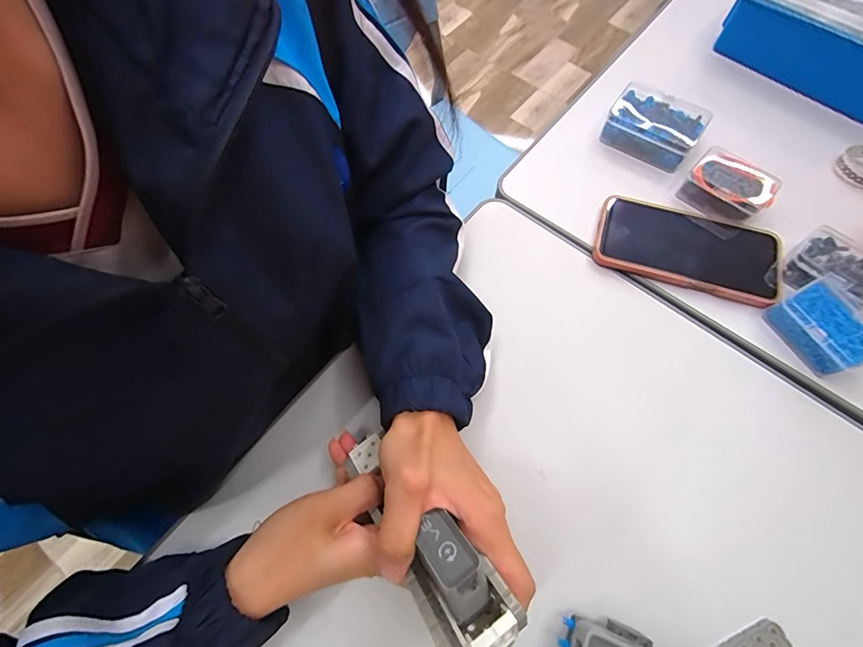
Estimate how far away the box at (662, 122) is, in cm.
44.5
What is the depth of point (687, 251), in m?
0.39
